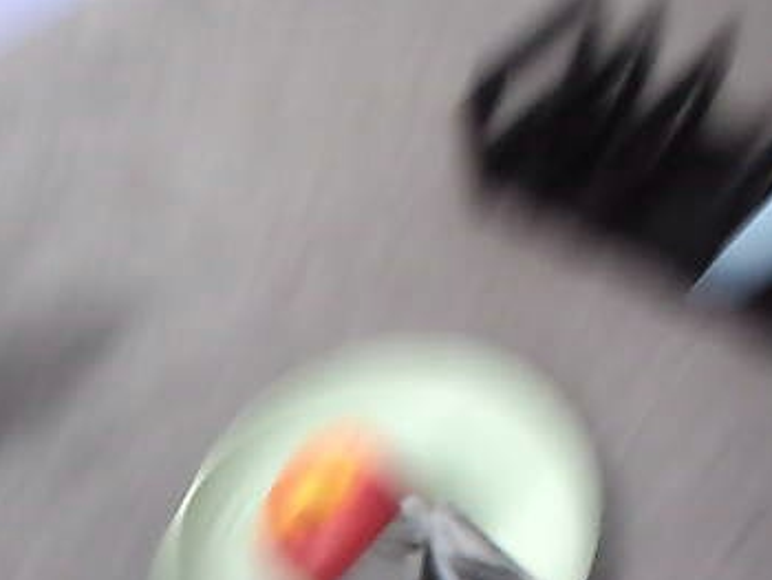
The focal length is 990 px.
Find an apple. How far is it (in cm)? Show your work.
Location: (327, 499)
Edges: (272, 565), (378, 450)
Span in the image = √((378 − 272)² + (565 − 450)²) = 156 px
Physical span ≈ 6.8 cm
Distance = focal length × physical span ÷ span in the image = 990 × 6.8 ÷ 156 = 43.2 cm
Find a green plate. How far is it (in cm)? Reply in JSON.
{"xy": [477, 424], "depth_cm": 51.1}
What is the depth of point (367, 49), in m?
0.753
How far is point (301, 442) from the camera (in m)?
0.522
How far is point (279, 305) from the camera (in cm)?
59.0
